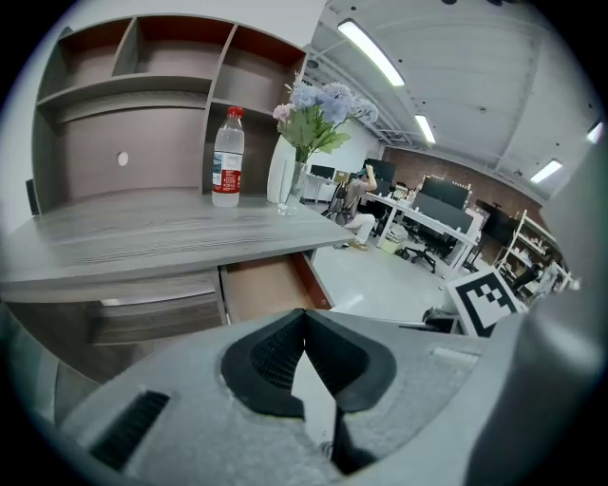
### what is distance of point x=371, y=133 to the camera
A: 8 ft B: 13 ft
B

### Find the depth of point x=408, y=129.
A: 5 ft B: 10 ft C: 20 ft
B

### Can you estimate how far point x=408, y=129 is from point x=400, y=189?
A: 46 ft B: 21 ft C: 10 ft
C

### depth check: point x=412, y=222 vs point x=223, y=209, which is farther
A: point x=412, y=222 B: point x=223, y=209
A

